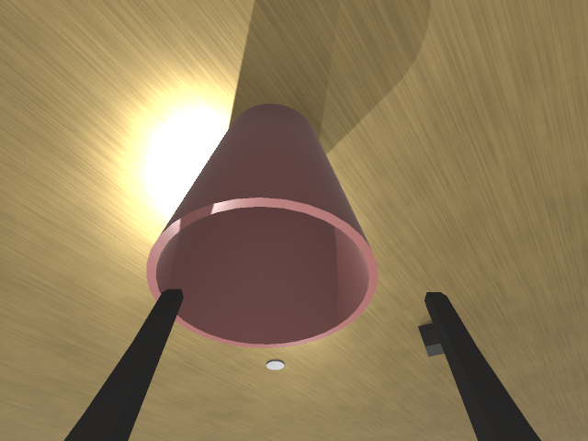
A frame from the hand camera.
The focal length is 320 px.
closer one? the cube at (431,340) / the coin at (275,365)
Use a full sentence.
Of the cube at (431,340) and the coin at (275,365), nearest the camera position is the cube.
Please tell me the depth of point (209,109) as seen from the camera. Tell me briefly.
Point (209,109) appears at a camera distance of 17.3 centimetres.
Depth reading at the cup at (265,249)? Use a full sentence.
Measured from the camera, the cup at (265,249) is 16.7 centimetres away.
how far is the cube at (431,340) from the coin at (275,365) in real life
Use a full sentence.
The distance from the coin at (275,365) to the cube at (431,340) is 16.3 centimetres.
Give me the range from the camera to point (83,23). Tell me briefly.
In camera coordinates, point (83,23) has a depth of 14.7 centimetres.
Tell me the distance between point (43,44) and the cup at (265,249). Use a full sentence.
In the real scene, point (43,44) and the cup at (265,249) are separated by 14.3 centimetres, point to point.
please estimate depth for point (43,44)
Use a full sentence.
From where the picture was taken, point (43,44) is about 15.2 centimetres away.
Say whether point (375,158) is located less than 10 centimetres from the camera that shot this.
no
